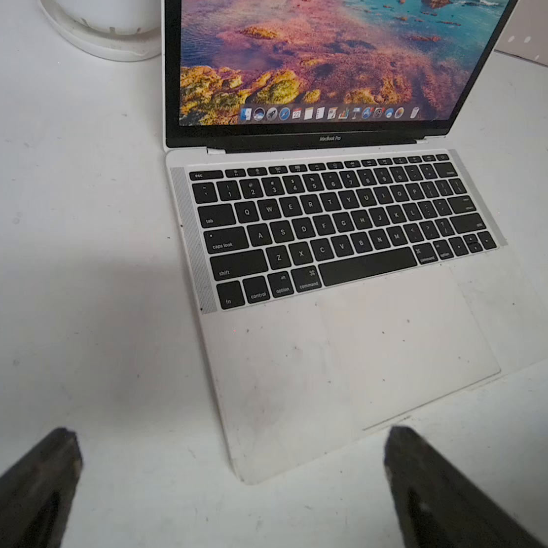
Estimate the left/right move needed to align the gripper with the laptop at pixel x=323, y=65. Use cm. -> 6.6 right
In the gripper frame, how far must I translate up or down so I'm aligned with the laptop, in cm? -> 9.3 up
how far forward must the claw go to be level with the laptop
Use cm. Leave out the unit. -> 21.7
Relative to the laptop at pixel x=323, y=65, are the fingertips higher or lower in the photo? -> lower
